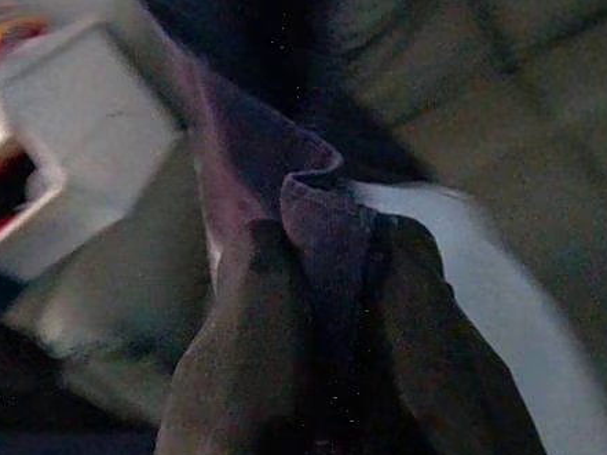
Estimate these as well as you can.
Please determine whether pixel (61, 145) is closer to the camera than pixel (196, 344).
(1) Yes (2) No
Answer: 2
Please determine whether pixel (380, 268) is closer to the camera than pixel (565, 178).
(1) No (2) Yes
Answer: 2
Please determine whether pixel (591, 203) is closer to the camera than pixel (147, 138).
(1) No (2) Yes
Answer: 2
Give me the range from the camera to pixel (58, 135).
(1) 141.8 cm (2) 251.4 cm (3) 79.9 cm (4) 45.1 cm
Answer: 3
